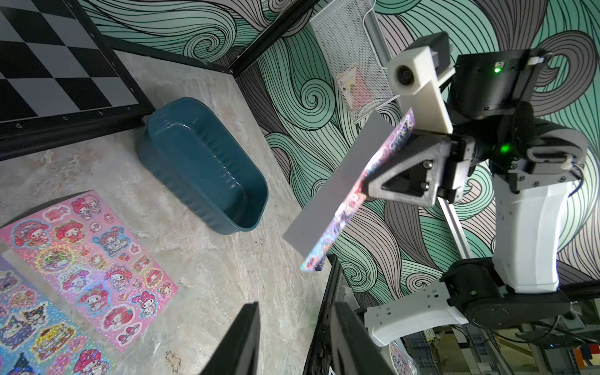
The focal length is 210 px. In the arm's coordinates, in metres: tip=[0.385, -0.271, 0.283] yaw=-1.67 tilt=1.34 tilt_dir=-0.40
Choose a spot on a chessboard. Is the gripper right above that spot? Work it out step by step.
Chessboard: pixel (54, 64)
Going straight down, the gripper lands at: (92, 355)
Gap right in the image ≈ -0.188 m
Gap up in the image ≈ 0.254 m
Image right, in the arm's axes = (cos(yaw), sin(yaw)) = (cos(-1.67), sin(-1.67)) = (-0.099, -0.995)
Image up, in the arm's axes = (-sin(yaw), cos(yaw)) = (0.995, -0.099)
Move = gap right × image right + gap up × image up = -0.188 × (-0.099, -0.995) + 0.254 × (0.995, -0.099) = (0.271, 0.162) m
New position = tip + move = (0.385, -0.271) + (0.271, 0.162) = (0.656, -0.109) m
Length of the move = √(0.271² + 0.162²) = 0.316 m
Lined up (within 0.02 m)? 0.316 ≥ 0.02, so no
